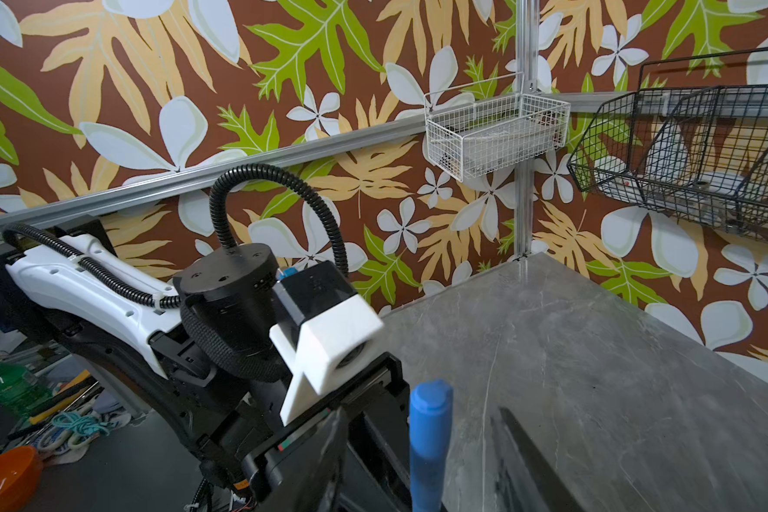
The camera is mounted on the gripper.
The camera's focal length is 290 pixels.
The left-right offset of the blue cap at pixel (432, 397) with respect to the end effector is 0.2 inches to the right.
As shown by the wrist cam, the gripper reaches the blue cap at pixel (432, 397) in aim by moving up.
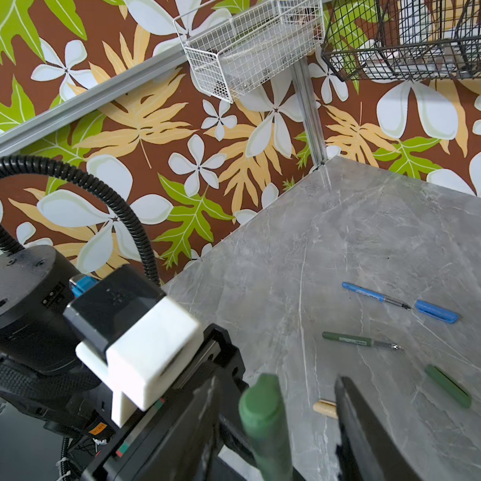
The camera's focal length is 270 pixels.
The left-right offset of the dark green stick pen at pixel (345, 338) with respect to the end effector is 4.6 inches to the right.
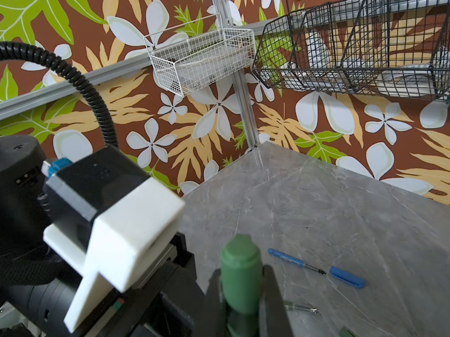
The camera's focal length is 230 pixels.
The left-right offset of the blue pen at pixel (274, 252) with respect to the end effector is 3.3 inches to the right.
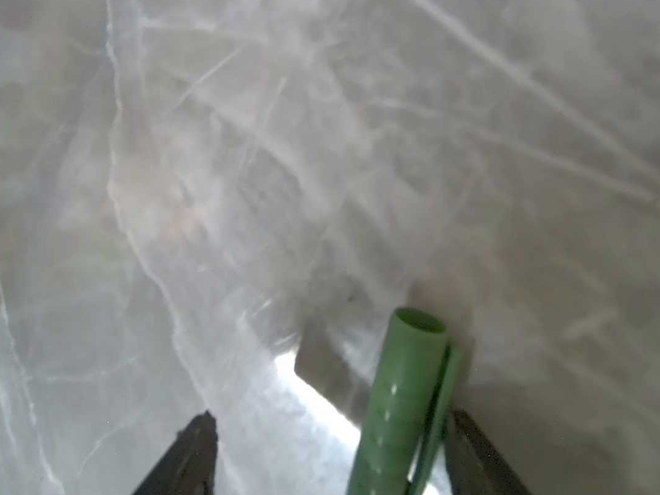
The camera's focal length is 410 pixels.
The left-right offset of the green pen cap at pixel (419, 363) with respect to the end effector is 0.8 inches to the right.
